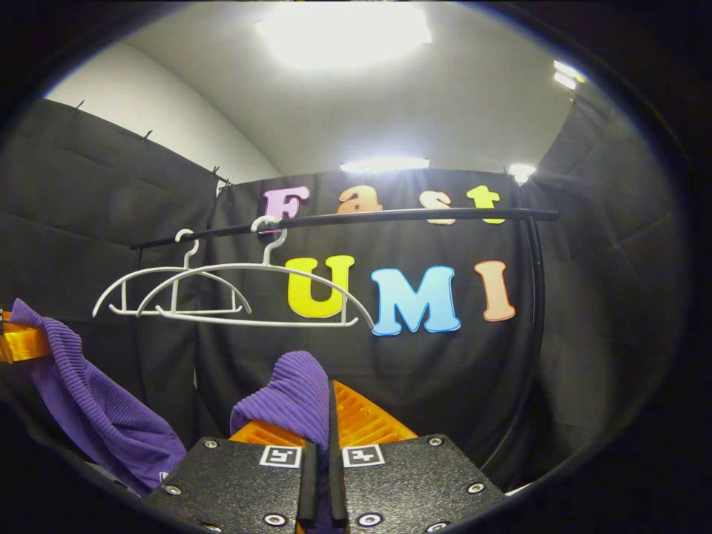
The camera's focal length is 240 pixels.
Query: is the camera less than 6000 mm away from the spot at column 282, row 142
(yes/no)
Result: yes
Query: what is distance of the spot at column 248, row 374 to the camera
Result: 919 mm
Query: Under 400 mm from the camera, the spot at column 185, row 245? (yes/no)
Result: no
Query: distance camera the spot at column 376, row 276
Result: 1009 mm
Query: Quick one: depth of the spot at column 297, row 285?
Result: 1053 mm
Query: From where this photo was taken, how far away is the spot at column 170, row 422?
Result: 633 mm
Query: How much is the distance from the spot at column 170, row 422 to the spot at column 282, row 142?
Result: 3099 mm
